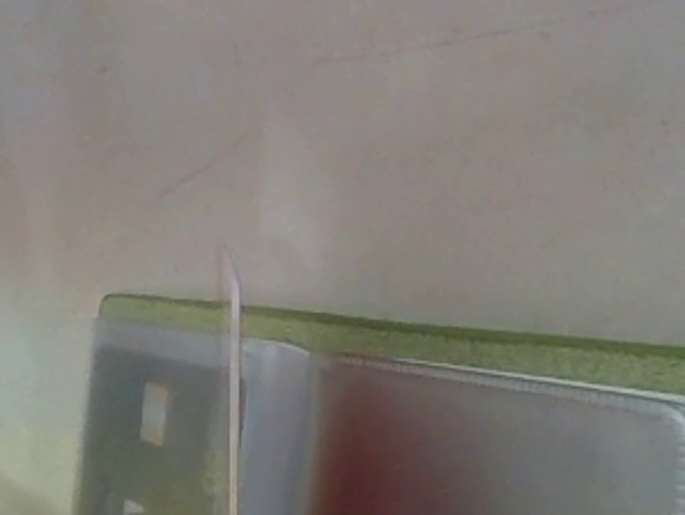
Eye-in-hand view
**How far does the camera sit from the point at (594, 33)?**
0.120 m from the camera.

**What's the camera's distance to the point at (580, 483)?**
Somewhere near 0.105 m.

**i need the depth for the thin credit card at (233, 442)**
0.136 m from the camera.

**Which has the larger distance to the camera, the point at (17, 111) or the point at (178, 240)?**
Farther: the point at (17, 111)

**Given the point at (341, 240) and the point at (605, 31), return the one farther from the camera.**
That's the point at (341, 240).

